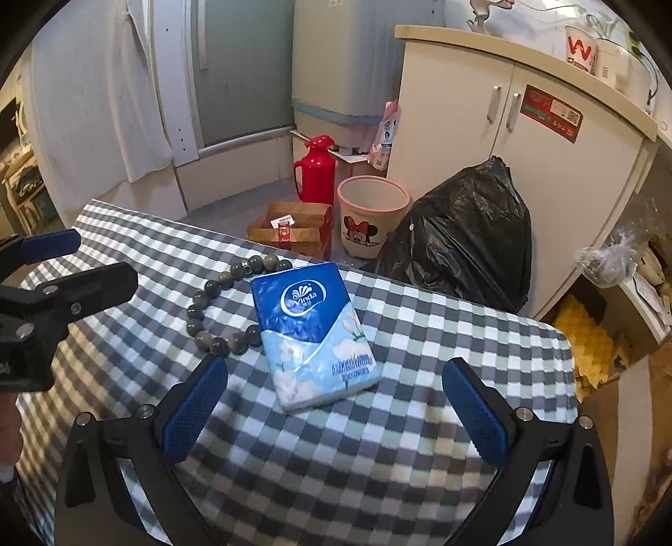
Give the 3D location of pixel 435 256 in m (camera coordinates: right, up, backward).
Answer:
(0.230, 0.059, -0.570)

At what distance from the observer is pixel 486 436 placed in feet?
0.214

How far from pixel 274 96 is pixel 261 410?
1.248 meters

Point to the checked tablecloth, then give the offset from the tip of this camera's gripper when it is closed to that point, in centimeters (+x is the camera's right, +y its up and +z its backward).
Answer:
(420, 336), offset (5.0, 0.3, -2.1)

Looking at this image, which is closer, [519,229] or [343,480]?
[343,480]

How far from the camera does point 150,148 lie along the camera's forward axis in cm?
72.6

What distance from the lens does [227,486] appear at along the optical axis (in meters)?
0.089

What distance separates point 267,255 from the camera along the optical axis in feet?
0.643

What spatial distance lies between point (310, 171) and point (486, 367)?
0.824 m

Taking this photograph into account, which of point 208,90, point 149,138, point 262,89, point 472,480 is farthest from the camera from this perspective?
point 262,89

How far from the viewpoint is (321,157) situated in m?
0.796

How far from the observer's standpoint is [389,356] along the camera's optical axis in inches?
5.65

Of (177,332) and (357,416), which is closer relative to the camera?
(357,416)

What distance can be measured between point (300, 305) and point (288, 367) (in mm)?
33

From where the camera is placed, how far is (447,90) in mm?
501

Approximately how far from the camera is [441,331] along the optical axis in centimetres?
15.1

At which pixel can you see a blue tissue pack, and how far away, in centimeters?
(313, 332), 12.6 centimeters

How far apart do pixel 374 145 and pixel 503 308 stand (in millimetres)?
664

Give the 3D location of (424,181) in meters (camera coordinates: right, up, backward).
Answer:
(0.277, 0.313, -0.735)
